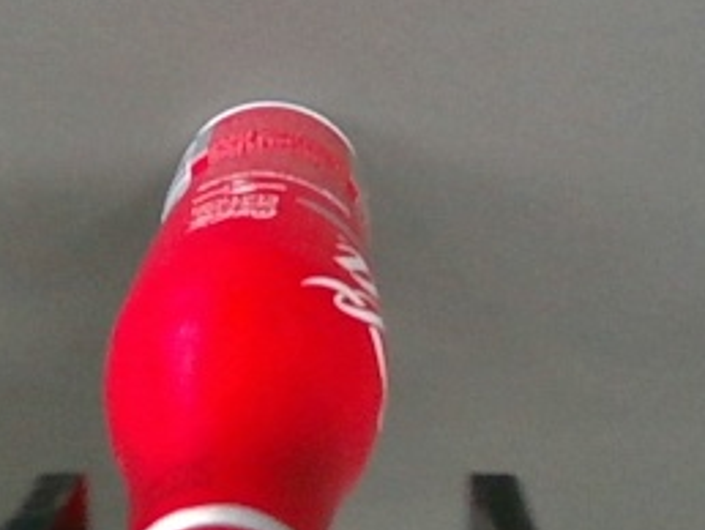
Operator: Give me the depth of the spot at pixel (157,506). Measure in centimetres. Answer in a sentence.
Robot: It's roughly 14.3 cm from the lens.
Operator: Along the viewing direction, how far away is the bottle at (250,351) (centimetres)? Answer in a sentence.
Robot: It's 15.7 cm away.
Operator: the depth at the spot at pixel (424,512) (centimetres)? Answer in a sentence.
Robot: I'd estimate 32.9 cm.
Operator: Am I right that the spot at pixel (58,168) is closer to the camera than the spot at pixel (252,195), or not?
Robot: No
Operator: Estimate, in the real 3D scene, the distance from the spot at pixel (403,310) to the bottle at (250,351). Measure in centimetres. Answer in a sentence.
Robot: That's roughly 15.1 cm.
